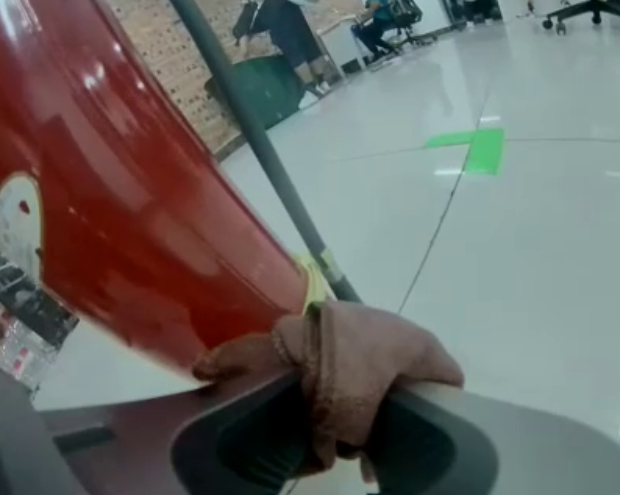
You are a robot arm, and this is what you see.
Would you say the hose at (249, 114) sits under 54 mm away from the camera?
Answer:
No.
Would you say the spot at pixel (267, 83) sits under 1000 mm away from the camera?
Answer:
No.
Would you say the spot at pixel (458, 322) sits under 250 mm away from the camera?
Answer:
Yes.
